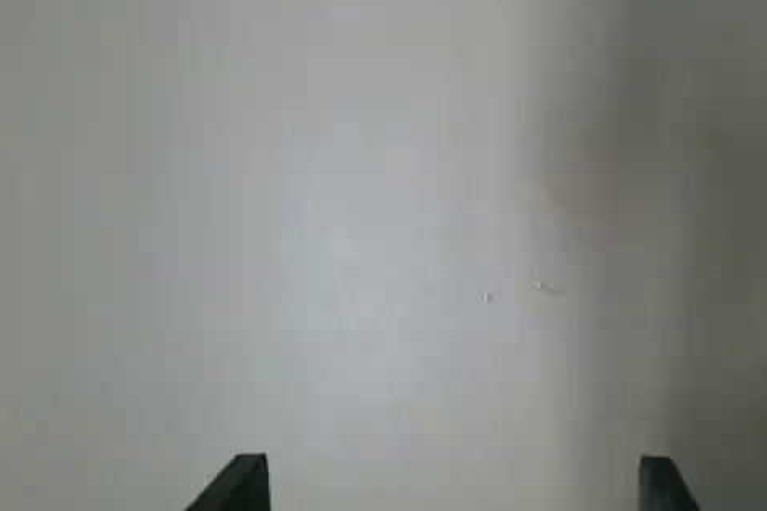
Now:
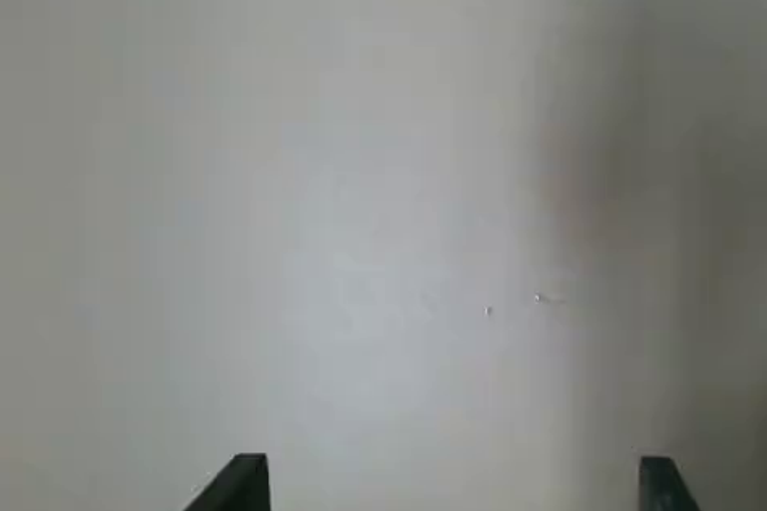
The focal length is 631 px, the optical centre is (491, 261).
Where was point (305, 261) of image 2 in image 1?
[294, 252]
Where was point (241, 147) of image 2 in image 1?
[225, 134]
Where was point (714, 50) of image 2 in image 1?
[720, 32]
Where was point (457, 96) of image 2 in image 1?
[451, 79]
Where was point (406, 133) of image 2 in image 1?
[399, 119]
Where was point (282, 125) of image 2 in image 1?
[268, 110]
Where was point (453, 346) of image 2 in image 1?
[449, 339]
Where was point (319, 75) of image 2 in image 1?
[306, 57]
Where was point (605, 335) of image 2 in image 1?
[605, 327]
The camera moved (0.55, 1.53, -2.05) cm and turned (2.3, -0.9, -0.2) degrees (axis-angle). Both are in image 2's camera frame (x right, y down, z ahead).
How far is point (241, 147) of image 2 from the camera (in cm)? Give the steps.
Same point in image 1: (225, 134)
Lens distortion: small
Without the rotation = (225, 134) rotated by (-2.3, 0.9, 0.2) degrees = (239, 160)
Disparity in y = 160 - 147 = 13 px
Pixels from centre = 160 - 261 = -101 px
Depth = (focal length × move down - pixels from centre × move ahead) / disparity = (631 × 1.53 - (-101) × (-2.05)) / 13 = (965.43 - 207.05) / 13 = 758.38 / 13 = 58.3 cm
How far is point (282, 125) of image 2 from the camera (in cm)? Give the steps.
Same point in image 1: (268, 110)
Lens distortion: small
Without the rotation = (268, 110) rotated by (-2.3, 0.9, 0.2) degrees = (281, 137)
Disparity in y = 137 - 125 = 12 px
Pixels from centre = 137 - 261 = -124 px
Depth = (focal length × move down - pixels from centre × move ahead) / disparity = (631 × 1.53 - (-124) × (-2.05)) / 12 = (965.43 - 254.2) / 12 = 711.23 / 12 = 59.3 cm
